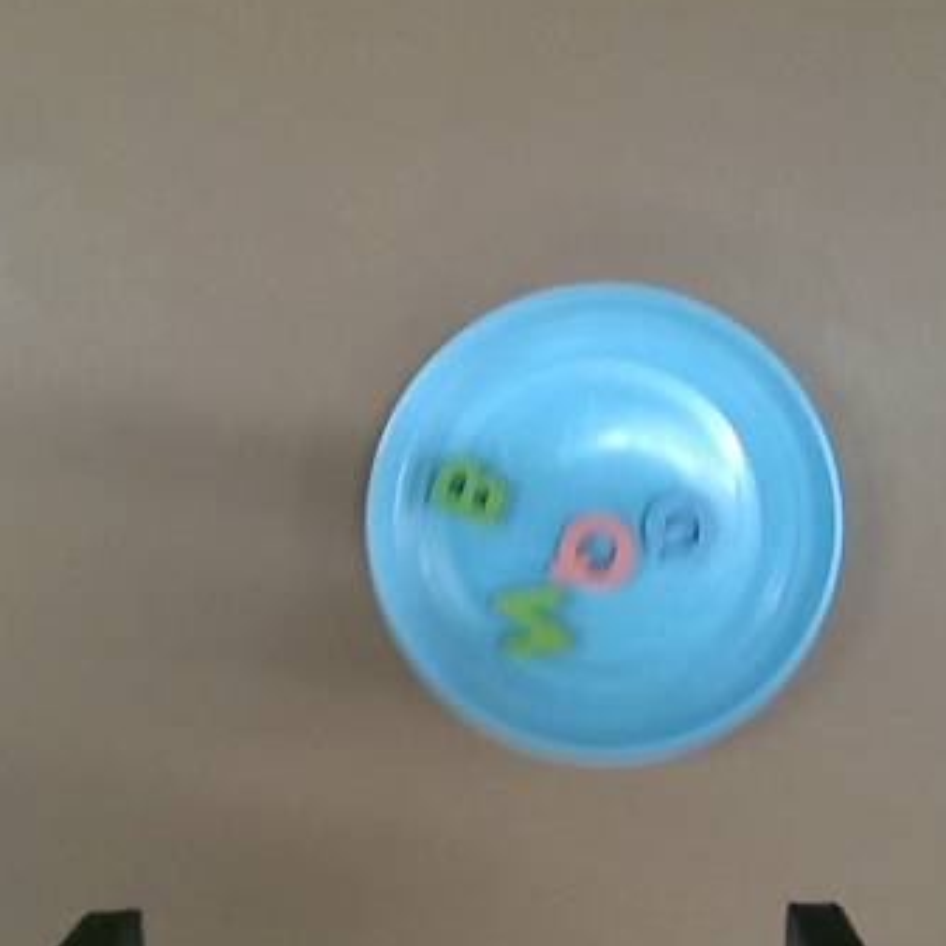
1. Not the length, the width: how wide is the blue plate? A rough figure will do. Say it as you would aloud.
Twenty centimetres
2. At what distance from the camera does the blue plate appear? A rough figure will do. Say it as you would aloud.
Forty-seven centimetres
